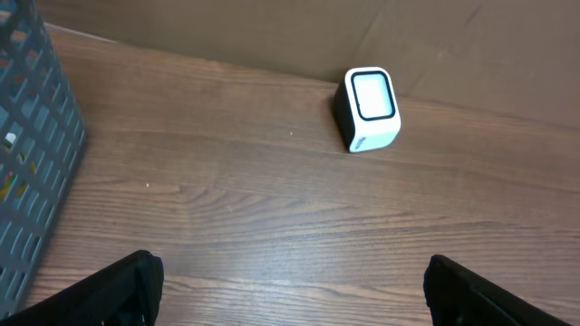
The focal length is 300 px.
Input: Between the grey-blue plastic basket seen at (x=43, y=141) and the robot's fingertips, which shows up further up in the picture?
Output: The grey-blue plastic basket seen at (x=43, y=141) is further up in the picture.
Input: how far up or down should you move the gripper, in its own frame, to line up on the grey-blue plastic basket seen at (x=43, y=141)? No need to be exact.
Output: It's 4 cm down in the gripper's frame.
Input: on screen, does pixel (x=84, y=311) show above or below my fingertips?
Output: Pixel (x=84, y=311) appears below the fingertips in the picture.
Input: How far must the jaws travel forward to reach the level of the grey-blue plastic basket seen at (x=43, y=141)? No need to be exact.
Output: Something like 20 cm.
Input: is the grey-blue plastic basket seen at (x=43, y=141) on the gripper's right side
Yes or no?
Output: no
